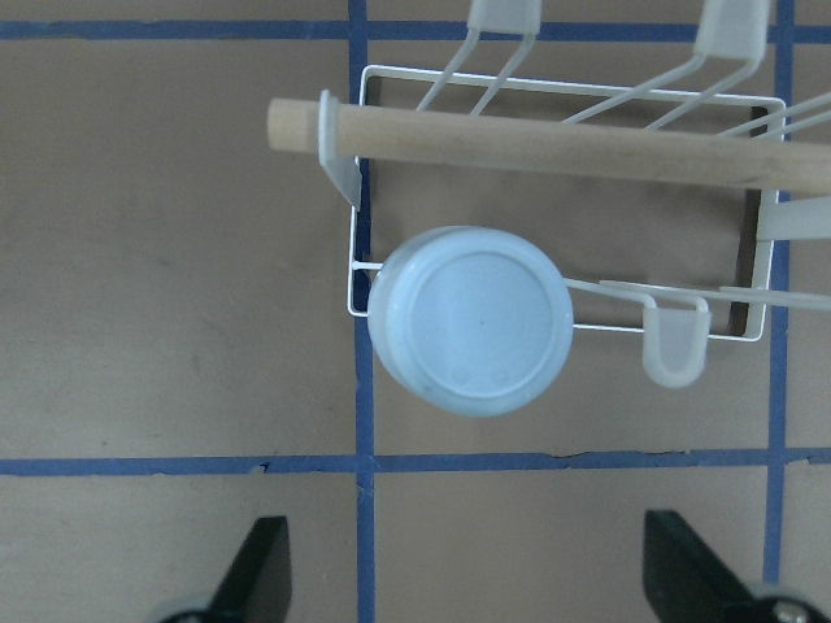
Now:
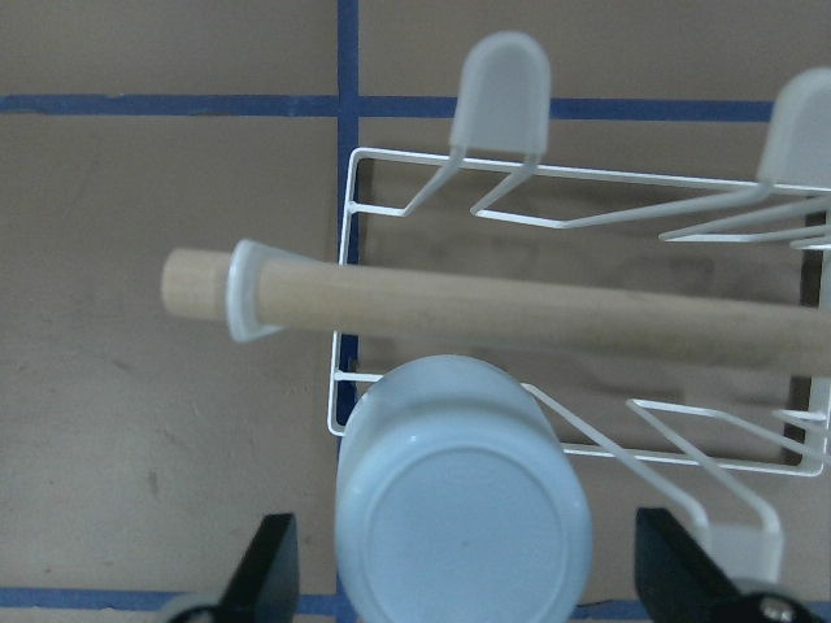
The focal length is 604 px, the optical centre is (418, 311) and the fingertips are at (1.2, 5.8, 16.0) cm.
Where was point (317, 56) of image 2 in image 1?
out of view
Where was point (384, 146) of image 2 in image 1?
[391, 63]
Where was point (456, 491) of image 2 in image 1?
[476, 284]
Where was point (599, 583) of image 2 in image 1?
[575, 438]
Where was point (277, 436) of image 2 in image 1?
[302, 320]
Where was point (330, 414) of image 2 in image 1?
[349, 299]
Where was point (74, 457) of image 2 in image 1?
[125, 344]
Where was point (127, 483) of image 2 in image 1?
[172, 365]
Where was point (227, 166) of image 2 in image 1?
[251, 83]
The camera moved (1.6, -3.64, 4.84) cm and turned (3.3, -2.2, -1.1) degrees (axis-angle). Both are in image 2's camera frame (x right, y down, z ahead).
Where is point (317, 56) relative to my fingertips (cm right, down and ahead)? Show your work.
In image 1: out of view, so can't triangulate
Estimated depth ≈ 28.5 cm
Right of the camera = (x − centre x) × depth / focal length = (317 − 418) × 28.5 / 604 = -4.8 cm
Down from the camera = (y − centre y) × depth / focal length = (56 − 311) × 28.5 / 604 = -12.0 cm
Offset = (right, down, depth) − fingertips = (-4.8, -12.0, 28.5) − (1.2, 5.8, 16.0) = (-6.0, -17.8, 12.5) cm
Would closing now pinch that exact spot? no
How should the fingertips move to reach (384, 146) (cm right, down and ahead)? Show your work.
In image 1: (391, 63)
Lens distortion: small
With the camera's turn undone = (391, 63) rotated by (-3.3, 2.2, 1.1) degrees = (419, 103)
Shift in y = 103 − 146 = -43 px
Pixels from centre = 103 − 311 = -208 px
Depth = (focal length × move down − pixels from centre × move ahead) / shift = (604 × (-3.64) − (-208) × 4.84) / (-43) = (-2198.56 − (-1006.72)) / (-43) = -1191.84 / (-43) = 27.7 cm
Right of the camera = (x − centre x) × depth / focal length = (384 − 418) × 27.7 / 604 = -1.6 cm
Down from the camera = (y − centre y) × depth / focal length = (146 − 311) × 27.7 / 604 = -7.6 cm
Offset = (right, down, depth) − fingertips = (-1.6, -7.6, 27.7) − (1.2, 5.8, 16.0) = (-2.8, -13.4, 11.7) cm
Would closing now pinch that exact spot? no
